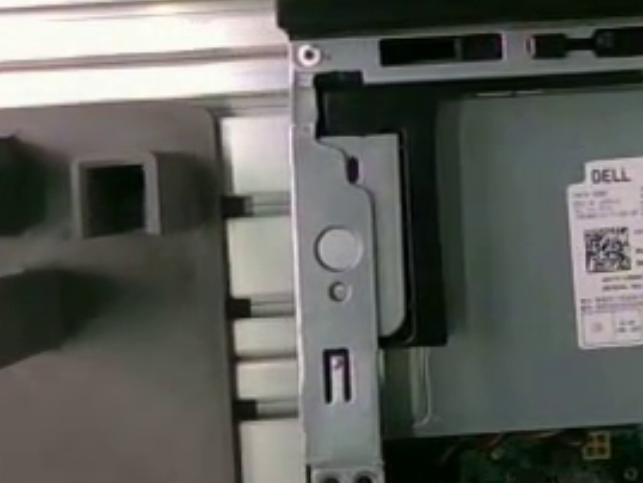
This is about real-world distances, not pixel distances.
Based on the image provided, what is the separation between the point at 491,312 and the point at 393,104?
5.2 centimetres

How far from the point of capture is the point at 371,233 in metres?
0.203

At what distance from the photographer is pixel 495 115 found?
0.687 feet

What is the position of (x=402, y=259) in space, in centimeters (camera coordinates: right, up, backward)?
(1.8, -0.4, -20.4)

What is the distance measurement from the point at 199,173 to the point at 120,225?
0.035m

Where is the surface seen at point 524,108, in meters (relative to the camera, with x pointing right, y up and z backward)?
(0.045, 0.030, -0.208)

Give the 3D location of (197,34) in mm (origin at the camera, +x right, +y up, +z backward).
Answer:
(-48, 82, -382)

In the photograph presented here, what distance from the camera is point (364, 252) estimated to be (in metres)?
0.203

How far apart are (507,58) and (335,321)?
67 mm

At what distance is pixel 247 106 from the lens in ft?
1.249

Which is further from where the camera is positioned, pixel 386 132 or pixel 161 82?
pixel 161 82

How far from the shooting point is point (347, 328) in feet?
0.672

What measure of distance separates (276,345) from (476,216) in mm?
186

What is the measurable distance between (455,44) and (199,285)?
0.206 meters

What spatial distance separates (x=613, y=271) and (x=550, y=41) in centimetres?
5.4

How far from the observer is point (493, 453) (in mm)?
347

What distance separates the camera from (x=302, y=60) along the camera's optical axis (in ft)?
0.681

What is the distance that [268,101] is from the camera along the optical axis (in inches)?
14.93

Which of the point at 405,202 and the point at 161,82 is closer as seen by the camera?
the point at 405,202

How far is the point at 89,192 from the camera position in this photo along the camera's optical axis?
349 mm

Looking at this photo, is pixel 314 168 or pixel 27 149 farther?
pixel 27 149

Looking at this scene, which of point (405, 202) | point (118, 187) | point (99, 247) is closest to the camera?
point (405, 202)

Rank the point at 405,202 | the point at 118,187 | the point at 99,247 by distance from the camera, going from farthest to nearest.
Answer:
1. the point at 99,247
2. the point at 118,187
3. the point at 405,202
